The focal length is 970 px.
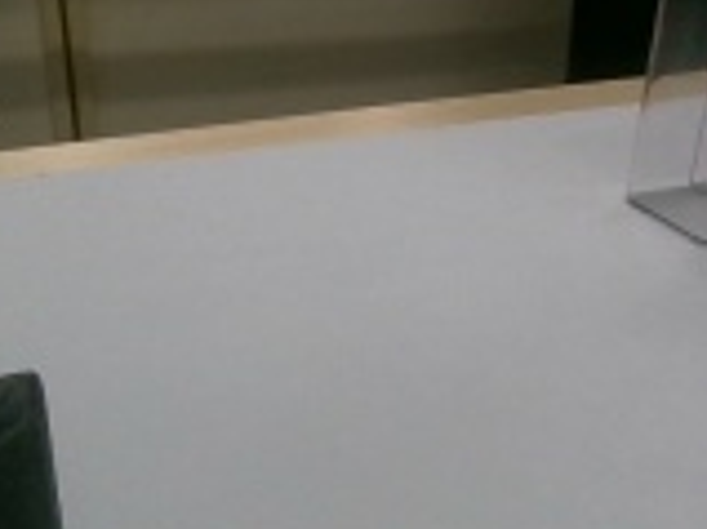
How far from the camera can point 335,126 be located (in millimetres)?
576

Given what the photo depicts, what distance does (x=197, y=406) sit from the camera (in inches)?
11.00

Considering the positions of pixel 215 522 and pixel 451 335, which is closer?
pixel 215 522

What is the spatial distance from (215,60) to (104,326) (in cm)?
136.3

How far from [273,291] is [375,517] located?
0.124 metres

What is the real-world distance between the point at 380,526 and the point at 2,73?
1.392 meters

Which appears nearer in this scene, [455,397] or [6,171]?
[455,397]

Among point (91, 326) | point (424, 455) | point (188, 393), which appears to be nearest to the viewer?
point (424, 455)

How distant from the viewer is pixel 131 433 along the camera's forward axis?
0.267 metres

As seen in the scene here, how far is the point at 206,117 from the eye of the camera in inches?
65.61

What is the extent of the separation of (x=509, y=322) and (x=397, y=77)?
152.0 centimetres

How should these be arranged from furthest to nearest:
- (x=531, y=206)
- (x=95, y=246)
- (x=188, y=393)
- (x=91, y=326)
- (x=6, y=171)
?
(x=6, y=171) > (x=531, y=206) > (x=95, y=246) > (x=91, y=326) > (x=188, y=393)

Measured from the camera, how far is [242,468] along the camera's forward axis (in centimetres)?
25.5

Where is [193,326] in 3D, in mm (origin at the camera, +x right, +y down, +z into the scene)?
(-52, 21, 321)

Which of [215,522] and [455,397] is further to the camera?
[455,397]

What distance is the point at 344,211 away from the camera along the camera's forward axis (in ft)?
1.347

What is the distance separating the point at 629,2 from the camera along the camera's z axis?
4.719 ft

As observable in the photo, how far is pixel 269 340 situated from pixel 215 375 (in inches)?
1.05

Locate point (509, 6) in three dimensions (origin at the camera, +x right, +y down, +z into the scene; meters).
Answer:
(0.298, -0.485, 1.856)

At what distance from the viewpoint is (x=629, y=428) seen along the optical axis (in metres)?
0.274

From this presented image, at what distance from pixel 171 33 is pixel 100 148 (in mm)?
1103

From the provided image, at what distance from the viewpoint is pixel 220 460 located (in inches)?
10.12

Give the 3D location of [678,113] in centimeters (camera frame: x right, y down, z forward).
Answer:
(13.5, -6.2, 39.7)
